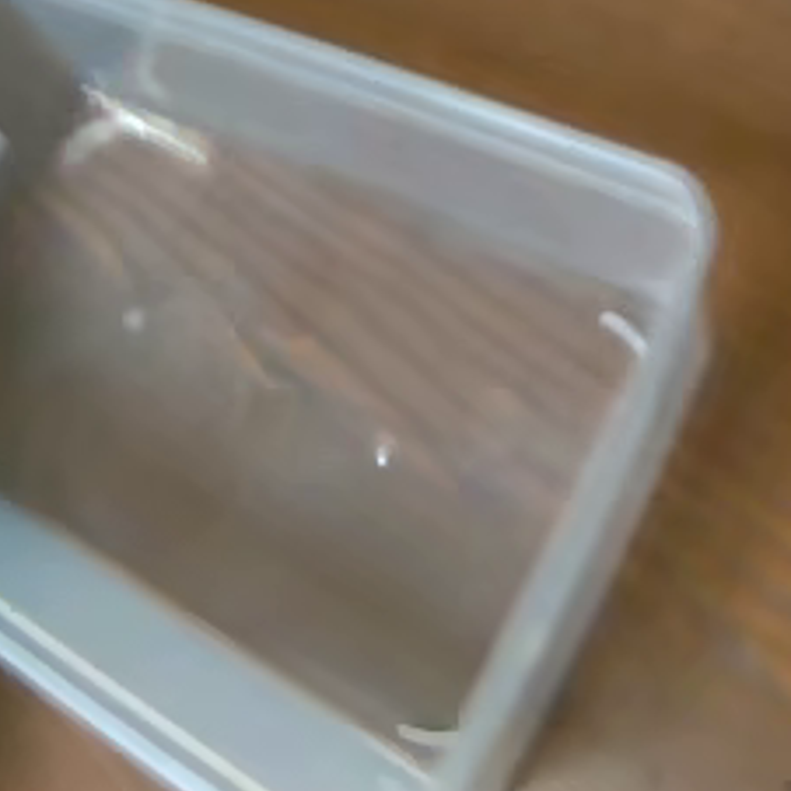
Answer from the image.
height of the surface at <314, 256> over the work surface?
0.0 cm
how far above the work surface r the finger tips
25.9 cm
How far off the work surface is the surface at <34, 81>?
4.0 cm
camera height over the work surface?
35.5 cm
